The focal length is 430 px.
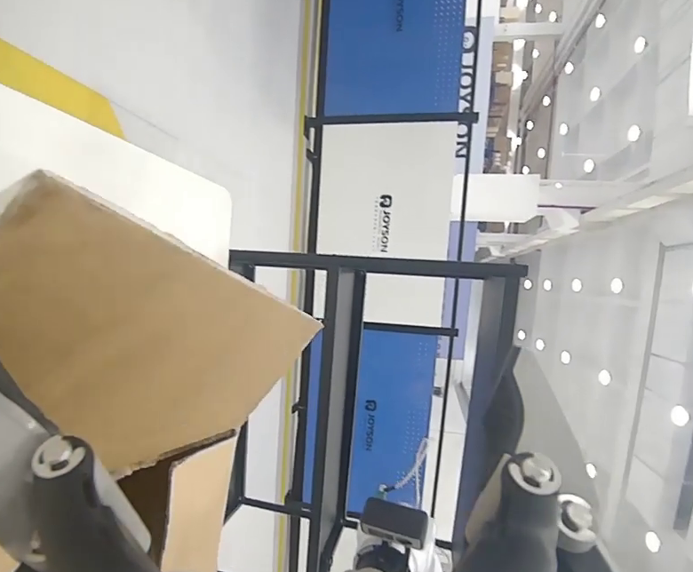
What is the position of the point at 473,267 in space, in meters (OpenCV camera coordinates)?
(0.229, -0.032, 0.803)

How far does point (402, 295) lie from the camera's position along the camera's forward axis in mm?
3080

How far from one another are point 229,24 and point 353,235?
155.2 centimetres

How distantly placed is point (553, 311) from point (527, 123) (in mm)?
2560

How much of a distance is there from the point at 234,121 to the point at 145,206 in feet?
5.92

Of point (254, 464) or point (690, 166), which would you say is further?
point (690, 166)

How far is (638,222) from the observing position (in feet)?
17.59

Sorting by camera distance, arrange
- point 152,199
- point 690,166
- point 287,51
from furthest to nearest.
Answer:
1. point 690,166
2. point 287,51
3. point 152,199

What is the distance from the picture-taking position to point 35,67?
1016mm

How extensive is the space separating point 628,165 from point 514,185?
126.1cm

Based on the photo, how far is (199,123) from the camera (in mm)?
1774

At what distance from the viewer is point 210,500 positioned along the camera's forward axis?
1.023 ft

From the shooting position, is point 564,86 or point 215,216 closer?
point 215,216

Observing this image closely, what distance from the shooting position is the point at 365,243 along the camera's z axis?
3.14 metres

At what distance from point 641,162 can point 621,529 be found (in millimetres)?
4121

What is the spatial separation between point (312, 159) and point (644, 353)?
4413mm

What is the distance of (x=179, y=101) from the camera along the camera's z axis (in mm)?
1626

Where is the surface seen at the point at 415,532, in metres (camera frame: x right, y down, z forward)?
(0.070, 0.244, 0.403)

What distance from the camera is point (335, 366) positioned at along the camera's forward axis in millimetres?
909

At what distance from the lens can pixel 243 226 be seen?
2277 millimetres

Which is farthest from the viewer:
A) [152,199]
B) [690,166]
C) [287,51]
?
[690,166]

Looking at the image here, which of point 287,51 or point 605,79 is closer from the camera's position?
point 287,51

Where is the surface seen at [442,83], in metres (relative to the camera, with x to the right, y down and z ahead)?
(0.622, -1.328, 2.988)
